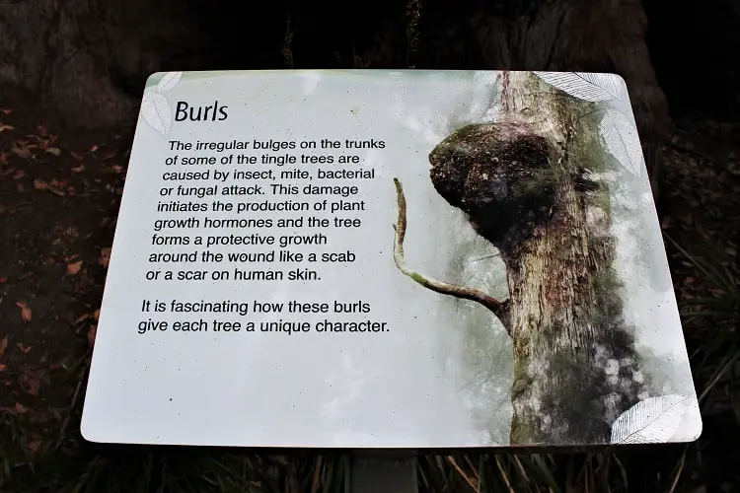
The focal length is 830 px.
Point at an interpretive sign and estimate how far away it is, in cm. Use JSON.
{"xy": [388, 267], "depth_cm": 87.3}
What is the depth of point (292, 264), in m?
0.873
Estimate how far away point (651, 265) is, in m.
0.894
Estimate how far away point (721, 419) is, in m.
1.069
